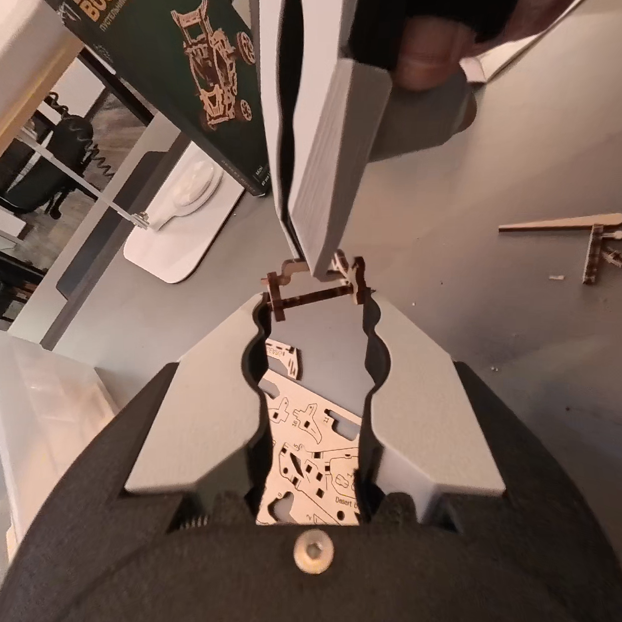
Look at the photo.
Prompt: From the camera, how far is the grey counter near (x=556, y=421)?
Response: 0.138 meters

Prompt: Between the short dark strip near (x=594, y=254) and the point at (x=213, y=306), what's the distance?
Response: 0.263 meters

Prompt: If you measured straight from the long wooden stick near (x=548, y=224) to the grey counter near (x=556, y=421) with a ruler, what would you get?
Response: 0.102 meters

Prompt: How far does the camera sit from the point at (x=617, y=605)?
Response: 0.044 meters

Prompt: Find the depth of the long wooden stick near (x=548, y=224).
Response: 0.171 meters

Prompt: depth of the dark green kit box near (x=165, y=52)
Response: 0.244 meters

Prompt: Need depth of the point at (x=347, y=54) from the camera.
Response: 0.076 meters

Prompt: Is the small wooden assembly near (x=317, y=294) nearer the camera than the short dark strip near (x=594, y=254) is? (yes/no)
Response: yes

